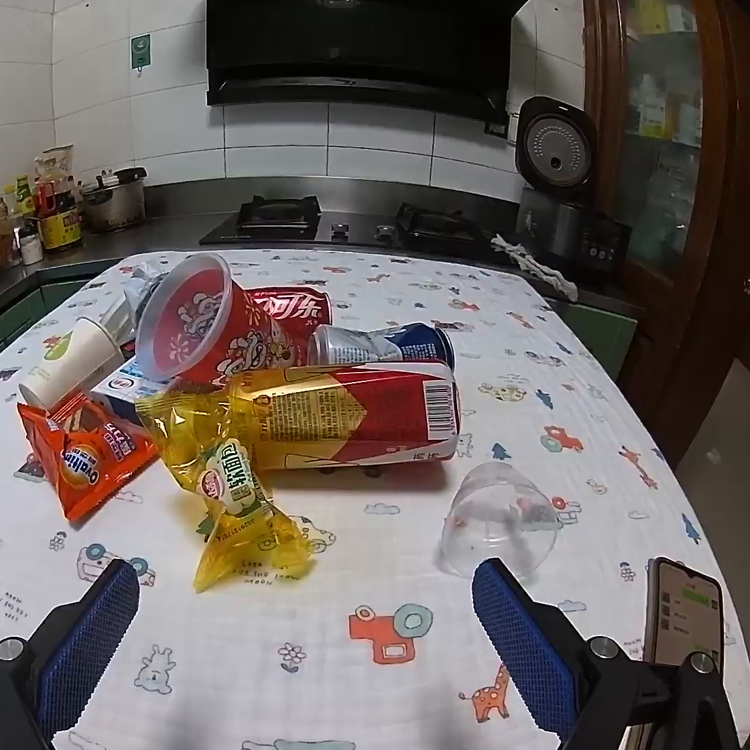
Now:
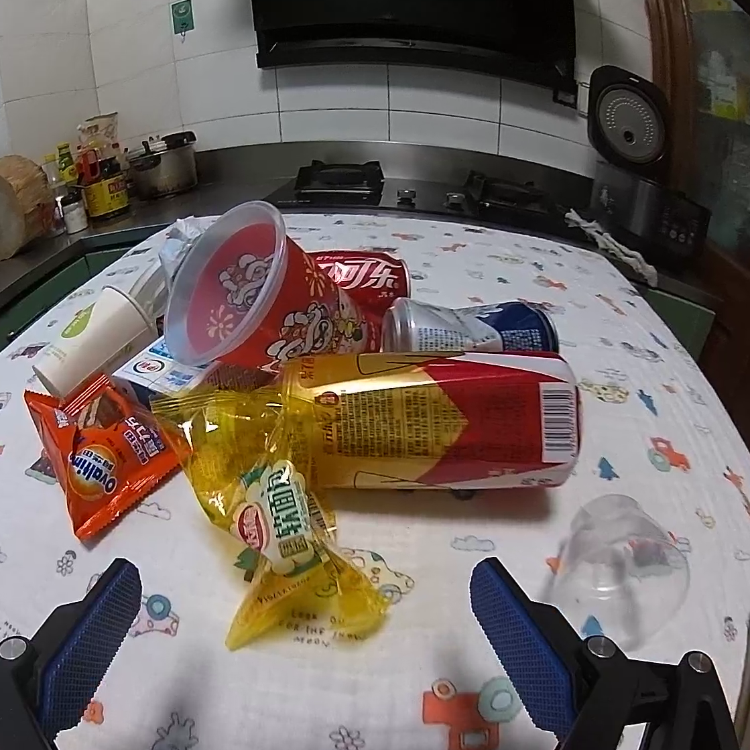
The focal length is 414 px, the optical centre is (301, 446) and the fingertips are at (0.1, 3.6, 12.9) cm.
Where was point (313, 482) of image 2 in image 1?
[254, 463]
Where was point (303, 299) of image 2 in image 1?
[243, 328]
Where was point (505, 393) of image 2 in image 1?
[395, 390]
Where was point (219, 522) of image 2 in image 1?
[186, 486]
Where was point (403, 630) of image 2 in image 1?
[329, 571]
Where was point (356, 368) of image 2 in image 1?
[283, 378]
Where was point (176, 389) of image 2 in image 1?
[146, 399]
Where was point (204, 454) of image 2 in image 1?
[174, 440]
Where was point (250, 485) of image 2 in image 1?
[208, 459]
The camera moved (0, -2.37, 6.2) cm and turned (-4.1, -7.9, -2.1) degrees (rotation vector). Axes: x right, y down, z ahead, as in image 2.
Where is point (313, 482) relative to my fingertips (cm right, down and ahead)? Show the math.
In image 1: (254, 463)
Lens distortion: small
Without the rotation = (254, 463) rotated by (4.1, 7.9, 2.1) degrees = (311, 433)
Shift in y = 433 − 482 = -49 px
Pixels from centre = 433 − 446 = -13 px
Depth = (focal length × move down − pixels from centre × move ahead) / shift = (414 × (-2.37) − (-13) × 6.2) / (-49) = (-981.18 − (-80.6)) / (-49) = -900.58 / (-49) = 18.4 cm
Right of the camera = (x − centre x) × depth / focal length = (313 − 301) × 18.4 / 414 = 0.5 cm
Down from the camera = (y − centre y) × depth / focal length = (482 − 446) × 18.4 / 414 = 1.6 cm
Offset = (right, down, depth) − fingertips = (0.5, 1.6, 18.4) − (0.1, 3.6, 12.9) = (0.4, -2.0, 5.5) cm
Between the fingers? no
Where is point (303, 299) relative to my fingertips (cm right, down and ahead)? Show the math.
In image 1: (243, 328)
Lens distortion: small
Without the rotation = (243, 328) rotated by (4.1, 7.9, 2.1) degrees = (305, 295)
Shift in y = 295 − 299 = -4 px, too small to triangulate
Depth ≈ 18.6 cm
Right of the camera ≈ 0.1 cm
Down from the camera ≈ -6.9 cm
Offset = (right, down, depth) − fingertips = (0.1, -6.9, 18.6) − (0.1, 3.6, 12.9) = (0.0, -10.5, 5.7) cm
Between the fingers? no
